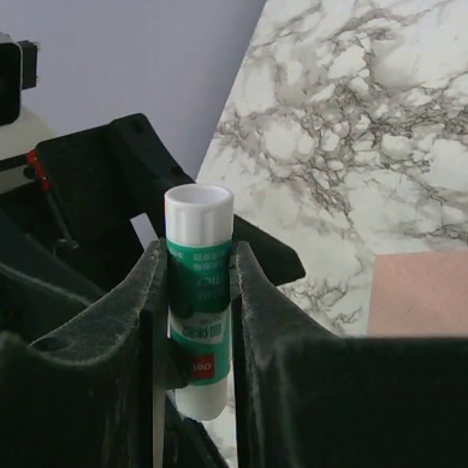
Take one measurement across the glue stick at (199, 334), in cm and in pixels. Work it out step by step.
True size: about 7.3 cm
Edge pixels: (199, 184), (199, 419)
Size in the image = 419 - 184 = 235 px
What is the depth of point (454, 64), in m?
0.410
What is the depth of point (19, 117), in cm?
23.0
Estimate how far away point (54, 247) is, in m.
0.211
